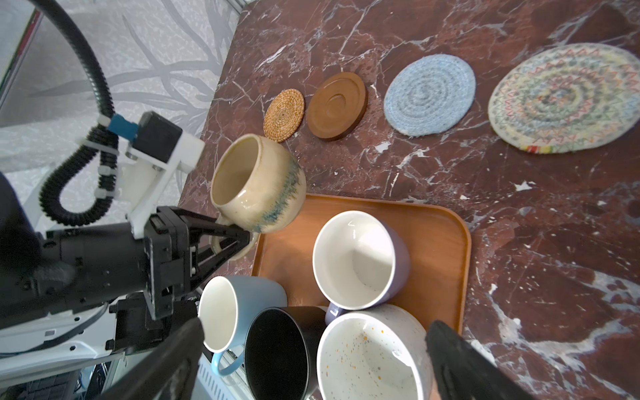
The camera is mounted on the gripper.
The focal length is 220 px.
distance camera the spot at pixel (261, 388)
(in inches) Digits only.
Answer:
9.3
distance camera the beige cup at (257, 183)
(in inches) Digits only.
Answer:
8.6
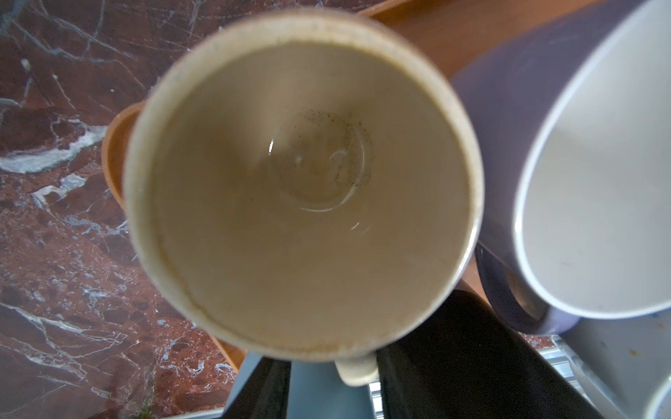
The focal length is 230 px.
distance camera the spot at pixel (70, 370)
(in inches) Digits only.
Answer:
7.7
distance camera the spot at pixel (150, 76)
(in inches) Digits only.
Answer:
4.9
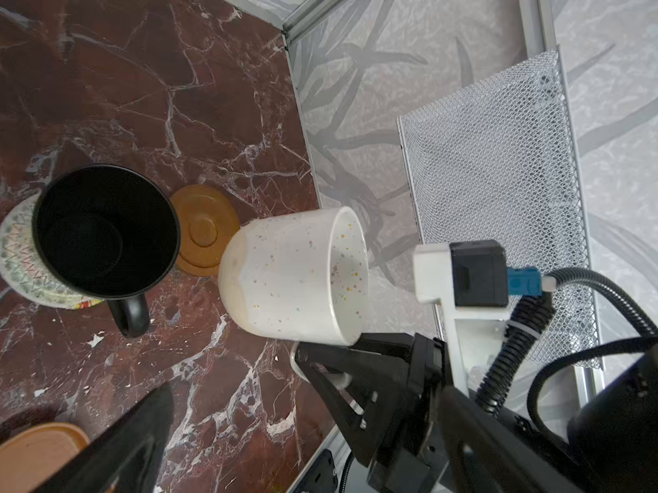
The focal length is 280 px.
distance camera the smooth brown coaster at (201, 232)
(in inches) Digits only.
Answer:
13.3
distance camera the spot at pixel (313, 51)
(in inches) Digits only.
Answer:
22.8
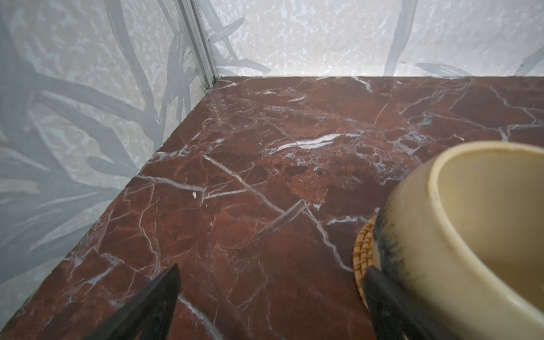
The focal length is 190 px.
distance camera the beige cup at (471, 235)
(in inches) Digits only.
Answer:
5.2
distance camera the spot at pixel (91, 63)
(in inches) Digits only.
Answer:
9.9
